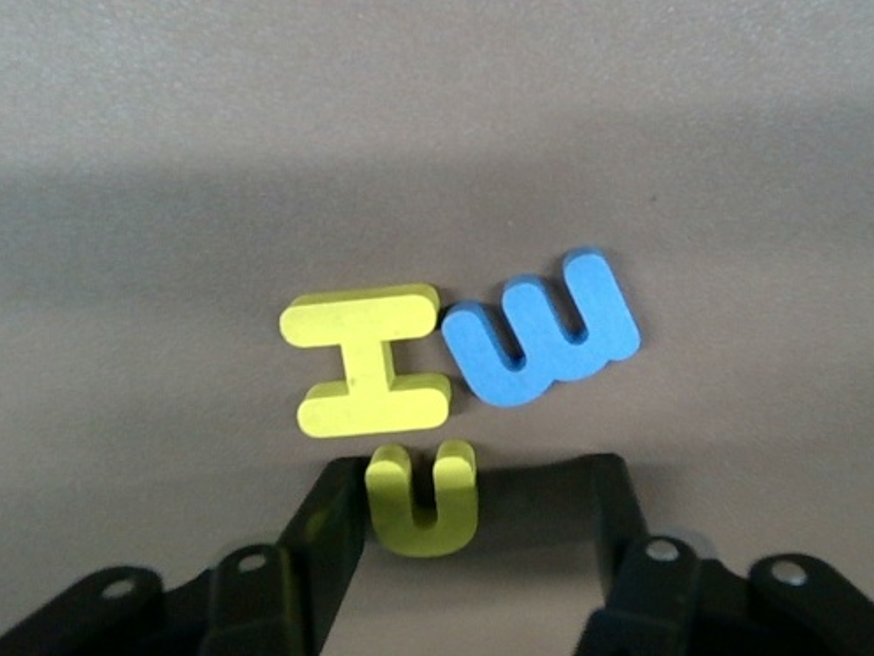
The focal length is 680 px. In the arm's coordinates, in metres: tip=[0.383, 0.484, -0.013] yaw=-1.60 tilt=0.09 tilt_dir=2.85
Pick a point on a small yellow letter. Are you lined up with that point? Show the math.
Small yellow letter: pixel (424, 537)
Going straight down, the gripper lands at: (477, 486)
Error right in the picture ~ -0.010 m
Error up in the picture ~ -0.002 m
Picture right, in the arm's axes = (cos(yaw), sin(yaw)) = (cos(-1.60), sin(-1.60)) = (-0.029, -1.000)
Picture up, in the arm's axes = (-sin(yaw), cos(yaw)) = (1.000, -0.029)
Move = error right * picture right + error up * picture up = -0.010 * (-0.029, -1.000) + (-0.002) * (1.000, -0.029) = (-0.002, 0.010) m
New position = tip + move = (0.383, 0.484) + (-0.002, 0.010) = (0.381, 0.494) m
Length of the move = sqrt((-0.002)**2 + 0.010**2) = 0.010 m
Lined up (within 0.02 m)? 0.010 < 0.02, so yes
